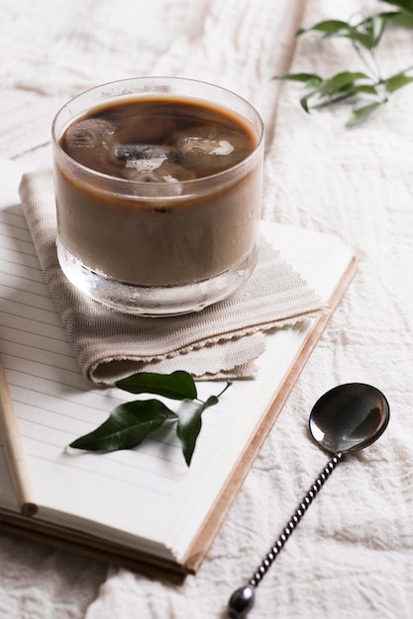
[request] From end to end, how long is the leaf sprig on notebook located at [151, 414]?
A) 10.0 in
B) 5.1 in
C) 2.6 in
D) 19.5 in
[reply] C
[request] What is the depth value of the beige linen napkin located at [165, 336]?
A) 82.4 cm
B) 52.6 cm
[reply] B
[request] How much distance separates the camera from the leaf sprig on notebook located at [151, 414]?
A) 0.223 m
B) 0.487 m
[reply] B
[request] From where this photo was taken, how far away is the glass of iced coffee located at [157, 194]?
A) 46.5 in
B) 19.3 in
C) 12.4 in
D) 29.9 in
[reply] B
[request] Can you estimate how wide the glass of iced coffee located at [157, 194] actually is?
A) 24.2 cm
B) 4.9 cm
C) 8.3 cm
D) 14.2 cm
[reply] C
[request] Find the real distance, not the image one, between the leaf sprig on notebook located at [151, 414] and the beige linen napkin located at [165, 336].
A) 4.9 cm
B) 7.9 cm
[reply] A
